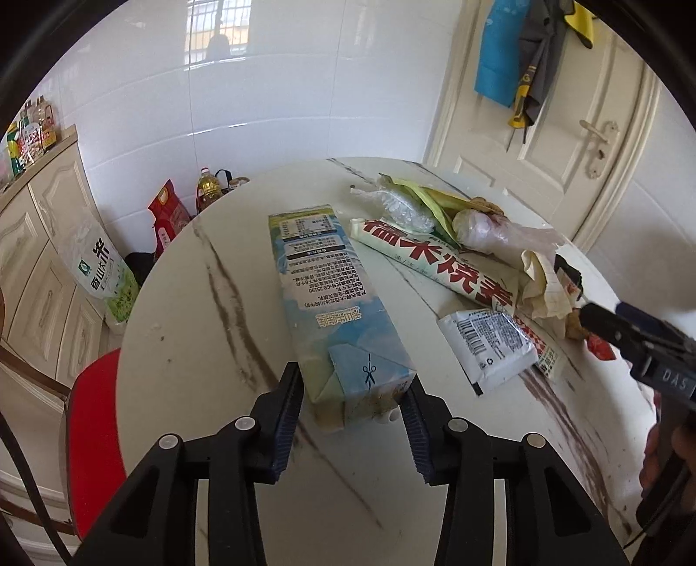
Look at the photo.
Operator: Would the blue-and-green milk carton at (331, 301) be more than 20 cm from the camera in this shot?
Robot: no
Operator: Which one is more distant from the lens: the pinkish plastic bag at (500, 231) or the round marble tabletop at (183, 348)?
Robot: pinkish plastic bag
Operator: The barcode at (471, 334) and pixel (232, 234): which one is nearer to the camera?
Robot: barcode at (471, 334)
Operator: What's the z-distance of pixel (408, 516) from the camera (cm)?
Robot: 10.2
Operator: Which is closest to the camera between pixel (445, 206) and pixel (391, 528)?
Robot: pixel (391, 528)
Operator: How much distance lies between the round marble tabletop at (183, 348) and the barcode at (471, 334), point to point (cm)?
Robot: 18.6
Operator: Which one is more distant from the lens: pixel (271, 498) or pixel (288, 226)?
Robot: pixel (288, 226)
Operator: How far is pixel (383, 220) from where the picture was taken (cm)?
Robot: 23.8
